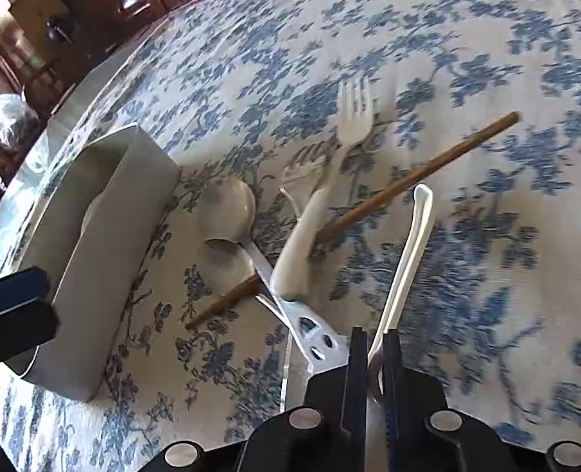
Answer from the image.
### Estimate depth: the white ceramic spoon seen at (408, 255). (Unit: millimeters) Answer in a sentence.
The white ceramic spoon seen at (408, 255) has a depth from the camera of 157mm.

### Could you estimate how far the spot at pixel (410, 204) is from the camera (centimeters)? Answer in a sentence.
The spot at pixel (410, 204) lies at roughly 18.9cm from the camera.

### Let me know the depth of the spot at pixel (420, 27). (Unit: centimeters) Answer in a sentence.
Along the camera's viewing axis, the spot at pixel (420, 27) is 27.7cm out.

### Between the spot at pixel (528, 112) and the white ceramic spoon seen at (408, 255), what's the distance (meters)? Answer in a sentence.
The segment joining the spot at pixel (528, 112) and the white ceramic spoon seen at (408, 255) has a length of 0.115m.

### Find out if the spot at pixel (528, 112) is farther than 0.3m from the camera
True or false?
false

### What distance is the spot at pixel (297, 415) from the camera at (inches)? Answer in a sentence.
Seen from the camera, the spot at pixel (297, 415) lies at a depth of 3.2in.

